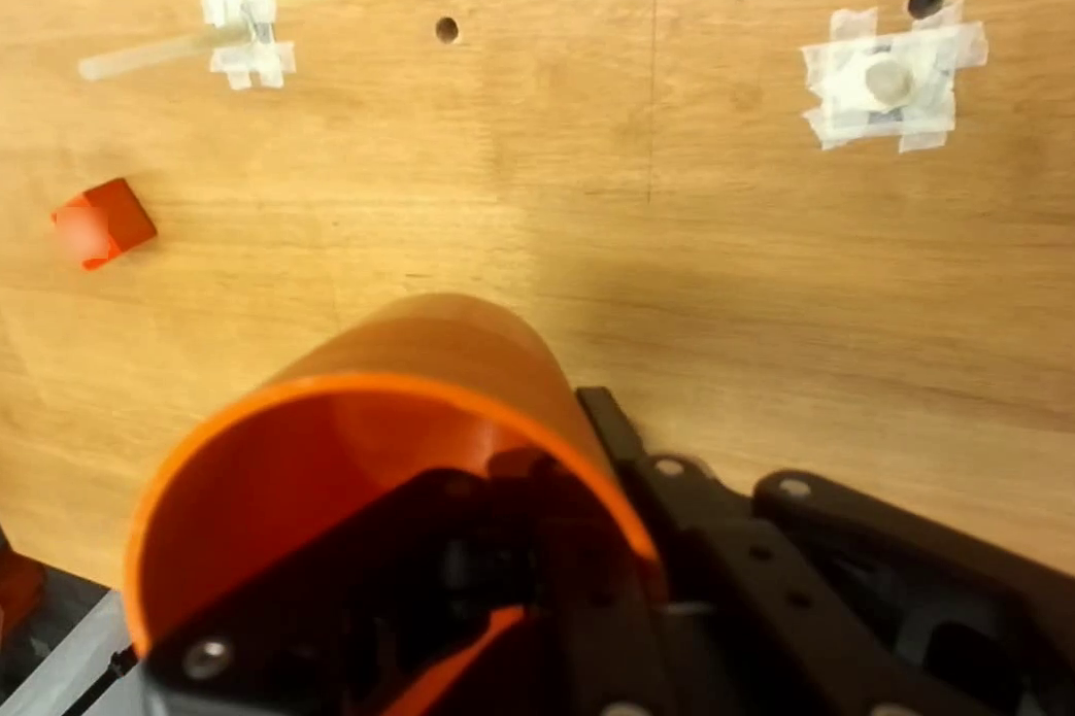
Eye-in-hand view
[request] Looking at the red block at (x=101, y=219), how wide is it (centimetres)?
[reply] About 4.6 cm.
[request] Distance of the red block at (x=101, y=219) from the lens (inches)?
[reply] About 15.8 in.
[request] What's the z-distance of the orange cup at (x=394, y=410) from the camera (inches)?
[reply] About 7.3 in.
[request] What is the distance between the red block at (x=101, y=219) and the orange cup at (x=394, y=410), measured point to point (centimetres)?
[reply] About 28.5 cm.
